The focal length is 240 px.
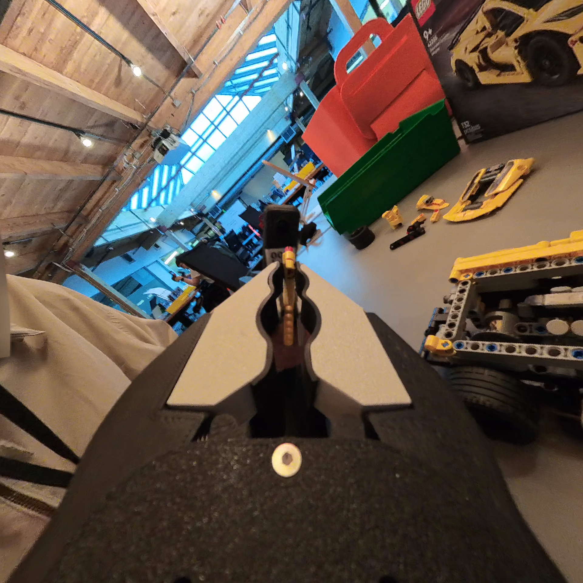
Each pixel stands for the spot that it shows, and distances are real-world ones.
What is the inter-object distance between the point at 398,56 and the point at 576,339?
0.767 meters

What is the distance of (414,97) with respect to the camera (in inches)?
24.91

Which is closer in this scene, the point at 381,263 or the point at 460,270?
the point at 460,270

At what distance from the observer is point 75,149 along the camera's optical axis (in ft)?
12.423

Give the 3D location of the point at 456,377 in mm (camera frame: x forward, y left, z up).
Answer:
(148, -100, -52)

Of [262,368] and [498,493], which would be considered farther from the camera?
[262,368]

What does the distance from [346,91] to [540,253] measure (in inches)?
25.93

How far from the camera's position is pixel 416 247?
0.356 meters

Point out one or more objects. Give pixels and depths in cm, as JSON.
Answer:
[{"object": "red case", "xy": [378, 94], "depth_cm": 62.2}, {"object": "green bin", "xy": [394, 176], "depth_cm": 50.1}]

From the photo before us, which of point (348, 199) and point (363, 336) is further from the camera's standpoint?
point (348, 199)

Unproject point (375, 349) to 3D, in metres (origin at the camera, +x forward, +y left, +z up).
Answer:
(0.080, -0.027, -0.019)

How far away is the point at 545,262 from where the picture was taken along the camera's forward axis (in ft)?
0.499

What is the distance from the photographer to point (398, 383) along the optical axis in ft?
0.227

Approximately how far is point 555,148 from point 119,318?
62.7cm

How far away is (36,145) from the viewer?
327.2 centimetres

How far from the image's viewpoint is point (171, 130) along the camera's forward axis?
13.682ft

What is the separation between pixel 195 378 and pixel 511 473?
0.578ft

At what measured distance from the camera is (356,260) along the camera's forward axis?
47.0cm
